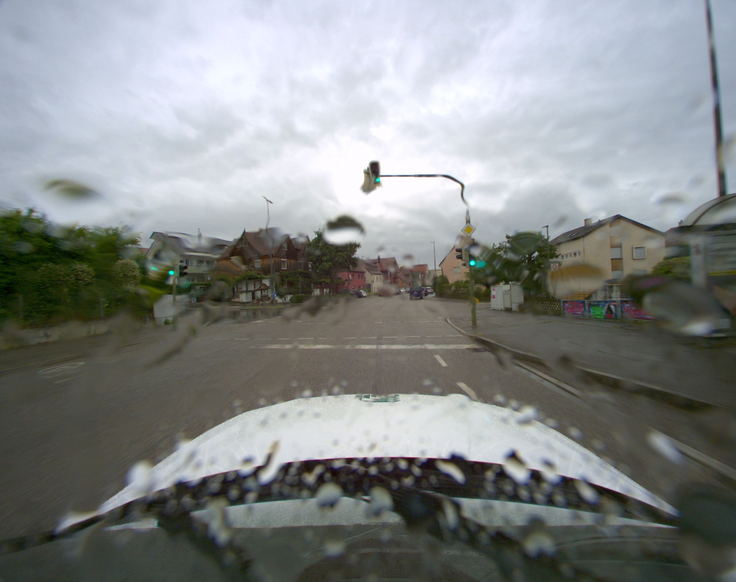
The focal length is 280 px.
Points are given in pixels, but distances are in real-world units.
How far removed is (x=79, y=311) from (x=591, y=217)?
158ft

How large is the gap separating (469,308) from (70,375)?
20505 millimetres

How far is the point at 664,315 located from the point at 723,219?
359cm

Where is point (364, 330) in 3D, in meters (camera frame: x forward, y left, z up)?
(10.56, 0.33, -1.57)

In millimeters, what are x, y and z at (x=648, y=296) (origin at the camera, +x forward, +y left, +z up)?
(9970, -9972, -249)

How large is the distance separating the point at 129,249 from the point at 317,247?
80.9ft

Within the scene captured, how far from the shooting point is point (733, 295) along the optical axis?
17.5 ft

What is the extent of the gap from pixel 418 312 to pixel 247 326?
35.2ft

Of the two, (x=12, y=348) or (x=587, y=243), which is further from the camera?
(x=587, y=243)

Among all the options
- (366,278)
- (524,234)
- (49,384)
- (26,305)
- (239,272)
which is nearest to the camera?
(49,384)

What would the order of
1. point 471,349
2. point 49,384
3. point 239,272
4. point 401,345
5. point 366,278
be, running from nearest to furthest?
1. point 49,384
2. point 471,349
3. point 401,345
4. point 239,272
5. point 366,278

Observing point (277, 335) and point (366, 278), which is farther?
point (366, 278)

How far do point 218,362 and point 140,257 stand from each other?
13.9 meters

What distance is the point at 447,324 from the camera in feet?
38.8

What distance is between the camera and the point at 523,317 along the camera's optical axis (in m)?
12.2

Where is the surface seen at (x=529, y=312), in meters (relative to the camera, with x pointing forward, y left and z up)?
(14.27, -8.09, -1.18)

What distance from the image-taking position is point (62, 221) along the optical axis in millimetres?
10456

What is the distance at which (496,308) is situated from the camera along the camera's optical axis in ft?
58.1

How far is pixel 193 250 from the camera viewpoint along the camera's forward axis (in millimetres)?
43116

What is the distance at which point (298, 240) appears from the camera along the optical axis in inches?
1685

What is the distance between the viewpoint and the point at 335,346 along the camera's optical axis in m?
7.60

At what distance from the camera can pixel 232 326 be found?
500 inches

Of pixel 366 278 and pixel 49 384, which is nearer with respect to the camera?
pixel 49 384
